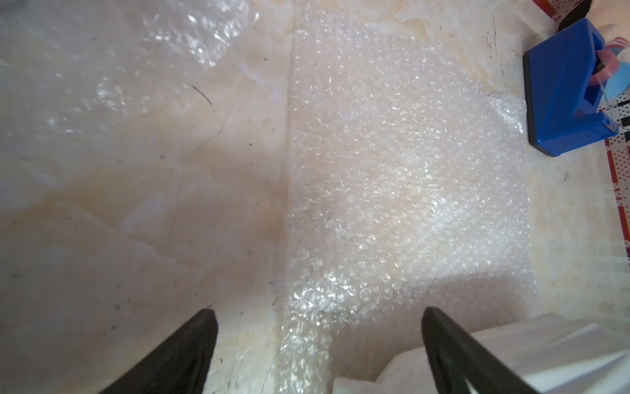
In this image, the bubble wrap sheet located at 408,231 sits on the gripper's right.
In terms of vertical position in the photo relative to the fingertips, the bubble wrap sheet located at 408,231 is further up.
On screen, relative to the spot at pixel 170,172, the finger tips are lower.
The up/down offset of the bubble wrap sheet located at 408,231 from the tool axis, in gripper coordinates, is 2.2 cm down.
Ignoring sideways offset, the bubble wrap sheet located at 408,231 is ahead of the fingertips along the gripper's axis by 9.0 cm.
